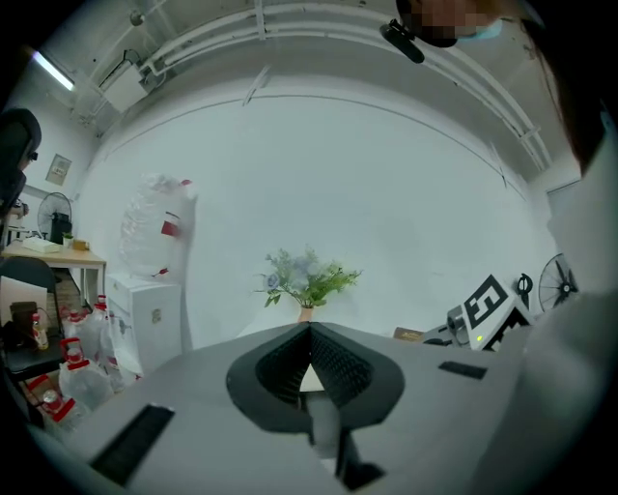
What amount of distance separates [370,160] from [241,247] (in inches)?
31.67

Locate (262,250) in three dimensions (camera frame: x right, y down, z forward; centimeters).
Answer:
(-21.2, 1.1, 64.1)

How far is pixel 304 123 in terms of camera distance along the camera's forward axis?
728 millimetres

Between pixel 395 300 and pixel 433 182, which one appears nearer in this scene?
pixel 395 300

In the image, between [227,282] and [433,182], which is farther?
[433,182]

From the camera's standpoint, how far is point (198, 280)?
625 mm

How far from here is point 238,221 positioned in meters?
0.658

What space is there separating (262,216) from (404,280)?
2.452 feet

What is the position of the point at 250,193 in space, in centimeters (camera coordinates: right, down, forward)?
(-29.1, -27.3, 67.5)

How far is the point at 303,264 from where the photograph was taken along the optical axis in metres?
0.439

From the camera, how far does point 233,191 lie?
0.677 m

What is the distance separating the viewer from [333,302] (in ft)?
2.019

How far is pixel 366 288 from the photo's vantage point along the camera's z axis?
621 millimetres

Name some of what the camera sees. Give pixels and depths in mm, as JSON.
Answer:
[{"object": "flowers", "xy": [308, 278], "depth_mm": 416}]

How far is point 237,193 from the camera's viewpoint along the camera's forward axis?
0.676 meters

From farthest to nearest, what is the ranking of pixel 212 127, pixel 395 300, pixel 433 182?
pixel 212 127, pixel 433 182, pixel 395 300

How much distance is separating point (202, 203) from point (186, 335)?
0.735 metres

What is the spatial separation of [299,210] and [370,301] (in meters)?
0.530
